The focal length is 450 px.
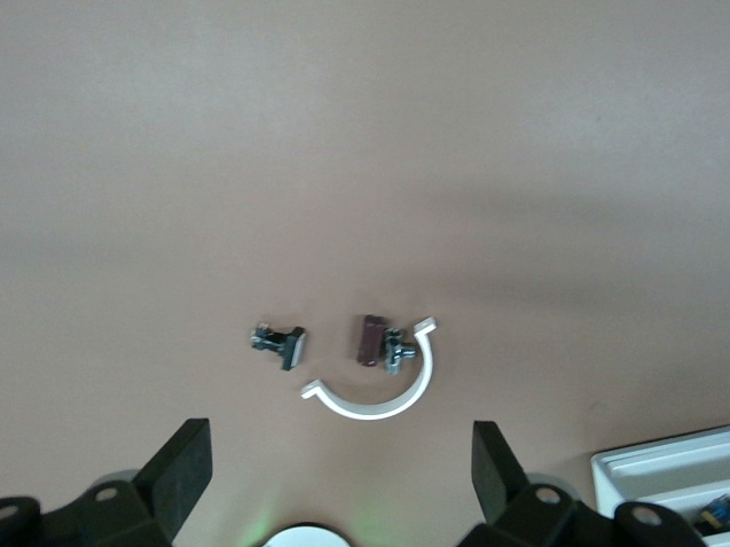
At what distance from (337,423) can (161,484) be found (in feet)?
1.740

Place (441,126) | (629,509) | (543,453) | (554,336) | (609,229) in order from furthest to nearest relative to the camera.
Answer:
(543,453)
(554,336)
(609,229)
(441,126)
(629,509)

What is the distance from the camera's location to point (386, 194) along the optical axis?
1.731 feet

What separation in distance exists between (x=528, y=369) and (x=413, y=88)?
390 mm

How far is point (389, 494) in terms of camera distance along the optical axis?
0.660m

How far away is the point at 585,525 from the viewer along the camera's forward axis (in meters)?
0.099

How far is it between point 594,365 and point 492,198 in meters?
0.275

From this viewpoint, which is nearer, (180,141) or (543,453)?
(180,141)

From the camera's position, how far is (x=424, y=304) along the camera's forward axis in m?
0.569

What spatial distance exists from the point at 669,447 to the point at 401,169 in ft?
1.775

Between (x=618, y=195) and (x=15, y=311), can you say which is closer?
(x=618, y=195)

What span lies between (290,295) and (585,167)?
38.7cm

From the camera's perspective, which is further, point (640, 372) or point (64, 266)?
point (640, 372)

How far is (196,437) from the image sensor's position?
0.138m

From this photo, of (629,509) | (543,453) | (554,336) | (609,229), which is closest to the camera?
(629,509)

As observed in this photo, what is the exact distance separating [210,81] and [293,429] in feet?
1.500

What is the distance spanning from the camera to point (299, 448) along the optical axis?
2.084 ft

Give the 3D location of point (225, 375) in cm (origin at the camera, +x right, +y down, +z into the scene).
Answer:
(-18.9, 13.8, 60.0)

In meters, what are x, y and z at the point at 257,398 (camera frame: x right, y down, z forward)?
(-0.148, 0.172, 0.610)

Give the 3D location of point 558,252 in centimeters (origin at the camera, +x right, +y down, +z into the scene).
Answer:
(24.1, -2.6, 54.9)

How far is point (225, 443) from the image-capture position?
0.632m

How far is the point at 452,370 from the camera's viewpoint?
59.8 cm

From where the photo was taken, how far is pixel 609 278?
559mm
